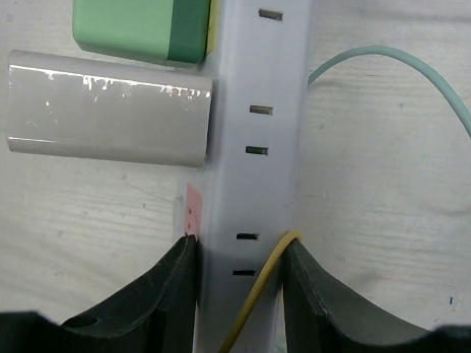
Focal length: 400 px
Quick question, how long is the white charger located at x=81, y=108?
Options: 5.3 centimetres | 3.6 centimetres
5.3 centimetres
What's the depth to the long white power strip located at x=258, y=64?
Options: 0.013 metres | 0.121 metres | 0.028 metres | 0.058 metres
0.121 metres
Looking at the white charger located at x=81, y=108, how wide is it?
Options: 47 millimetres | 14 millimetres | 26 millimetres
26 millimetres
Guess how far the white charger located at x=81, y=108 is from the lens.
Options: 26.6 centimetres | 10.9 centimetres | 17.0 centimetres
10.9 centimetres
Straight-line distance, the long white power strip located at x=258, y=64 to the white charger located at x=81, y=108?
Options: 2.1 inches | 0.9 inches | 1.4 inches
2.1 inches
